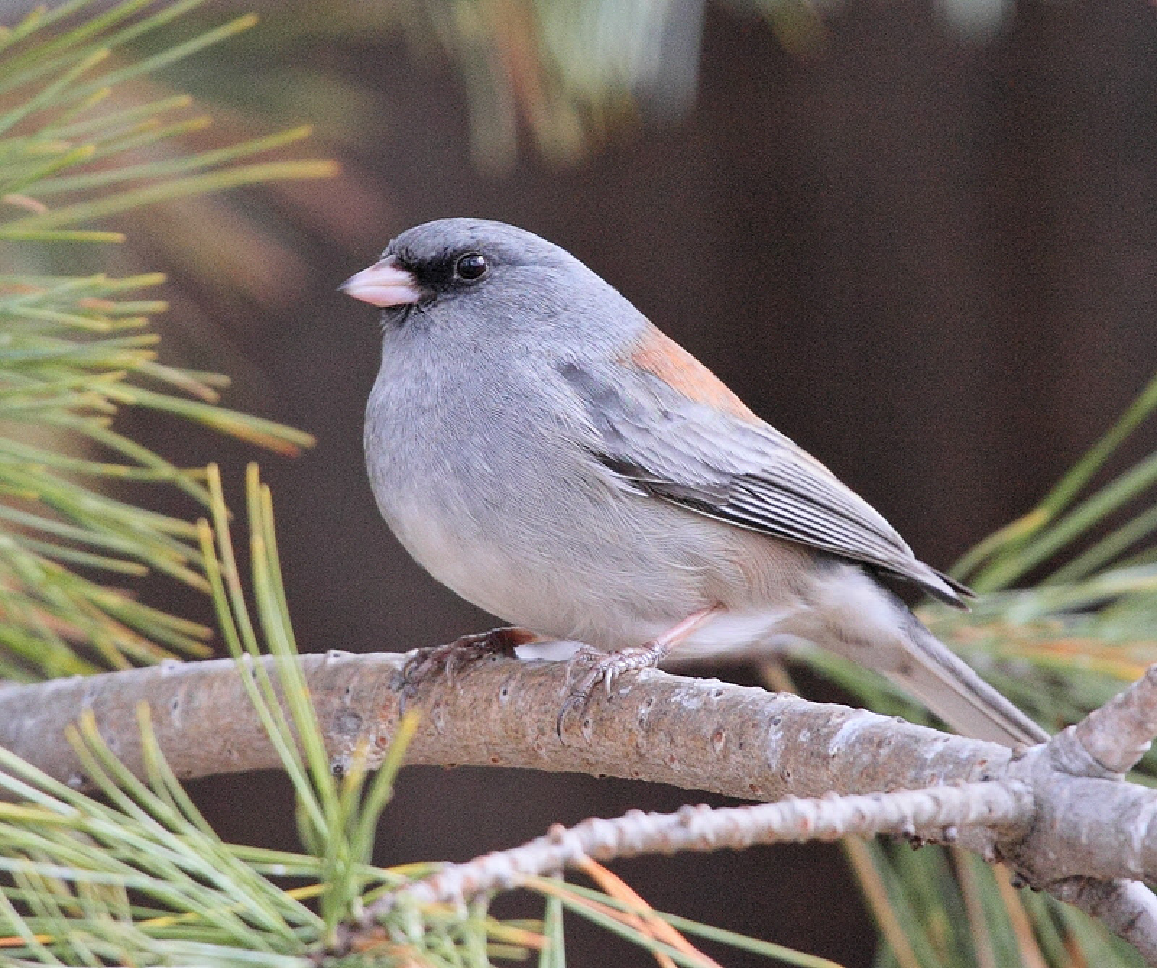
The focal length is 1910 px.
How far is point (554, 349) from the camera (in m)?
0.31
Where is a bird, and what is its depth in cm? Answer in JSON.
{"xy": [619, 479], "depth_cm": 29.3}
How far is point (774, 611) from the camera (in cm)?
31.1
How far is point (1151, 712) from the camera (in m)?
0.20
